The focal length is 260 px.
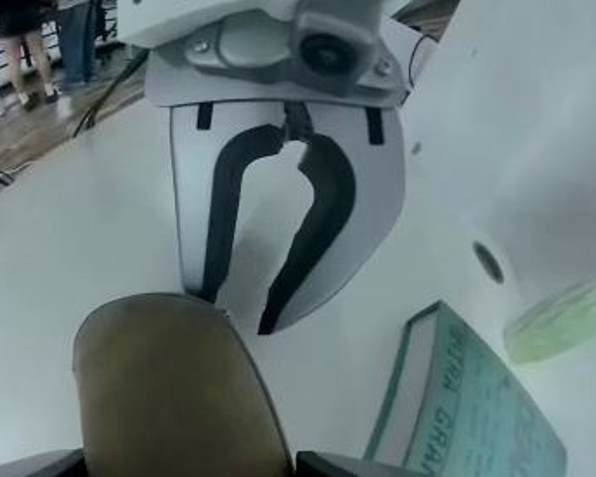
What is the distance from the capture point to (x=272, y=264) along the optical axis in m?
0.197

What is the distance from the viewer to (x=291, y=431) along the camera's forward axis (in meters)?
0.124

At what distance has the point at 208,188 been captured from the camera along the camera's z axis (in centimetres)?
10.7

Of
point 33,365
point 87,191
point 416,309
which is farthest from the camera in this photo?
point 416,309

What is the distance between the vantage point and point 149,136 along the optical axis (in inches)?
9.96

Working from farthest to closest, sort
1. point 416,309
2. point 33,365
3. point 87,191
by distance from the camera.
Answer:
point 416,309 → point 87,191 → point 33,365

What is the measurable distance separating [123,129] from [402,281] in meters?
0.320

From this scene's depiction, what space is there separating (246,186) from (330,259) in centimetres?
15.1

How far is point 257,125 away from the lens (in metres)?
0.104

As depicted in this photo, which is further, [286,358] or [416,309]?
[416,309]

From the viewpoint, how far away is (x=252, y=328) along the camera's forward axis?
155mm

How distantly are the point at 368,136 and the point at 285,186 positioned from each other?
0.528 feet

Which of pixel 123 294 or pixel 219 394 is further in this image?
pixel 123 294

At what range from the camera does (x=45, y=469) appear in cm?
3.4

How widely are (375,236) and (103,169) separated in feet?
0.741

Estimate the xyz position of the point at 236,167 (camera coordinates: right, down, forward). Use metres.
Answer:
(-0.025, -0.031, 0.113)

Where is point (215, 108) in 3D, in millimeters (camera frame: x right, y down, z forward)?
(-28, -52, 101)

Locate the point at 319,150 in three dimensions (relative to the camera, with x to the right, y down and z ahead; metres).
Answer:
(0.010, -0.036, 0.115)

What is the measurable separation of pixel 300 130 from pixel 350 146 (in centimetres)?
2.0

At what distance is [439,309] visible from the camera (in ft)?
0.618

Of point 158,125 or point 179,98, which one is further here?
point 158,125

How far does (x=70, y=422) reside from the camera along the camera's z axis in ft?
0.240

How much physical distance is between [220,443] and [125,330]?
0.059 meters
